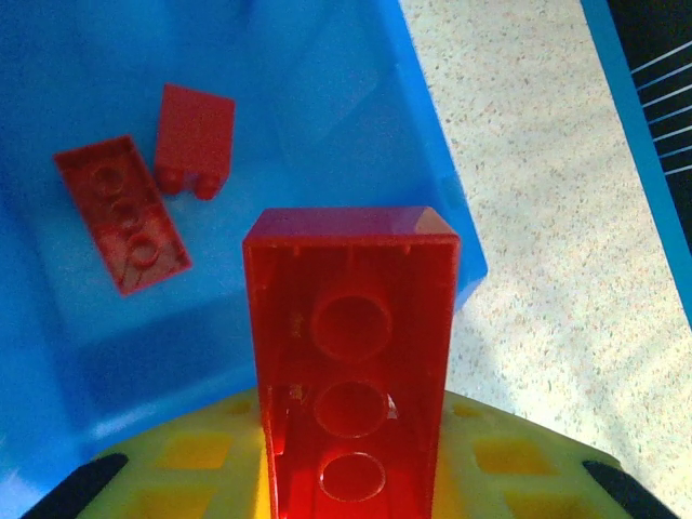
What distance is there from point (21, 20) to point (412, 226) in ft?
0.739

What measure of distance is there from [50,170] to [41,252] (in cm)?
3.8

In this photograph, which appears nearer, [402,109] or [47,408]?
[402,109]

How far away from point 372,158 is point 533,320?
0.212 metres

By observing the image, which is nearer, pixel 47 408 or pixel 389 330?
pixel 389 330

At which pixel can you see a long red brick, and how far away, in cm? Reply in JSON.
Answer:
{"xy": [351, 358], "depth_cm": 6.8}

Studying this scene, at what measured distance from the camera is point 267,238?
0.062 metres

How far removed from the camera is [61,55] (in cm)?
19.5

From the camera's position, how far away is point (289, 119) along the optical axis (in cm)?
22.1

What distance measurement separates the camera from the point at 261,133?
234mm

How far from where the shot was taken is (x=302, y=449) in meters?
0.075

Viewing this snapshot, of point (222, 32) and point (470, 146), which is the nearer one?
point (222, 32)

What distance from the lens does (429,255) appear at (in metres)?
0.063

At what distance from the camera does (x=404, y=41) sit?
145 mm

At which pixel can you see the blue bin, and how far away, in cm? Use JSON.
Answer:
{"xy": [433, 184], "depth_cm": 14.4}

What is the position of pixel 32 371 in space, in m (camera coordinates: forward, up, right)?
(0.162, -0.044, -0.122)

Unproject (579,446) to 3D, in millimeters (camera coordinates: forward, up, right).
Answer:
(66, -29, 37)

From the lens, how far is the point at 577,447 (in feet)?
0.213

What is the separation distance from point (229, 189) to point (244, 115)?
4.4 cm
